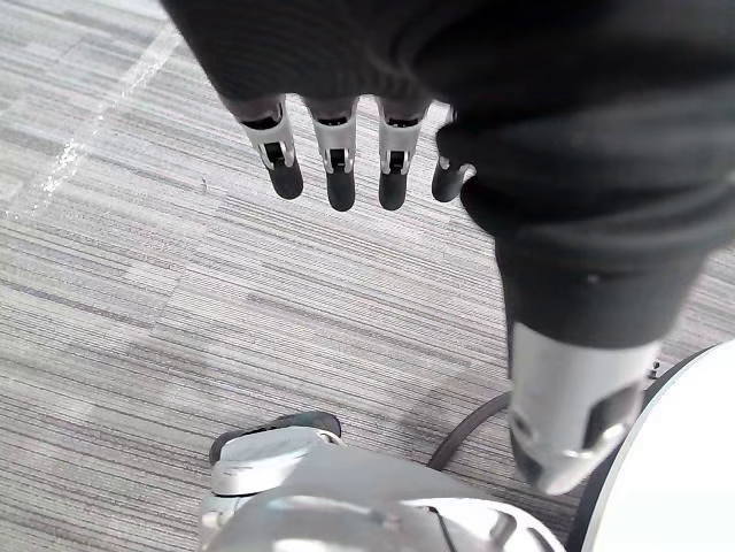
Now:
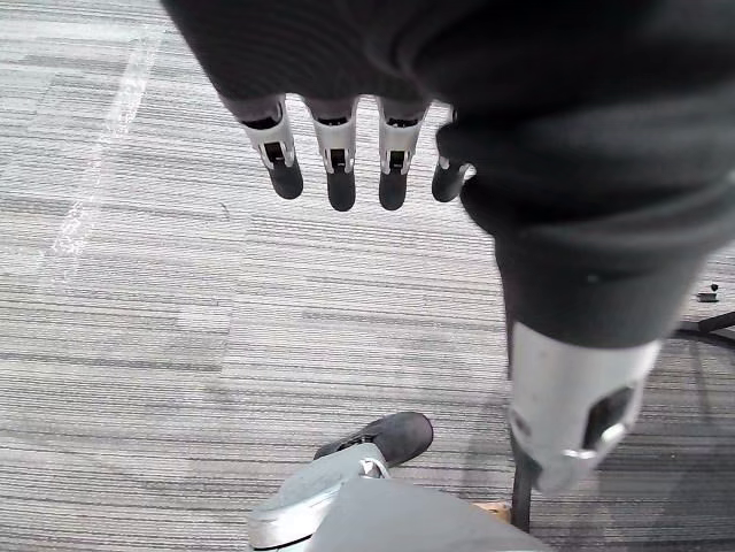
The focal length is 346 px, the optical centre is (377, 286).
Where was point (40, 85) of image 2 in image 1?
[70, 39]
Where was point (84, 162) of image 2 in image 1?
[87, 113]
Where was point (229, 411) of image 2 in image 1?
[147, 369]
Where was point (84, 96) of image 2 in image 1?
[107, 57]
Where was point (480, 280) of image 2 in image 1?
[428, 304]
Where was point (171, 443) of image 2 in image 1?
[82, 385]
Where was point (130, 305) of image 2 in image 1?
[85, 249]
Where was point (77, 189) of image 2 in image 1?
[72, 135]
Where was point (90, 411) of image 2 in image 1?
[15, 336]
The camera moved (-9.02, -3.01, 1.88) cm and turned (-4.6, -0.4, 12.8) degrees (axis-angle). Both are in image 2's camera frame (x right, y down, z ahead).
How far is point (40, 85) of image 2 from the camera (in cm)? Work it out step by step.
Match in image 1: (70, 39)
Lens distortion: small
Corrected for the turn = (70, 39) rotated by (4.6, 0.4, -12.8) degrees = (5, 76)
Disparity in x = 5 - 40 = -35 px
Pixels from centre = 5 - 377 = -372 px
Depth = (focal length × move right - pixels from centre × move ahead) / disparity = (346 × (-9.02) - (-372) × 1.88) / (-35) = (-3120.92 - (-699.36)) / (-35) = -2421.56 / (-35) = 69.2 cm
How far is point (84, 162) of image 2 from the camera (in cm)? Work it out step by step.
Match in image 1: (87, 113)
Lens distortion: small
Corrected for the turn = (87, 113) rotated by (4.6, 0.4, -12.8) degrees = (45, 150)
Disparity in x = 45 - 84 = -39 px
Pixels from centre = 45 - 377 = -332 px
Depth = (focal length × move right - pixels from centre × move ahead) / disparity = (346 × (-9.02) - (-332) × 1.88) / (-39) = (-3120.92 - (-624.16)) / (-39) = -2496.76 / (-39) = 64.0 cm
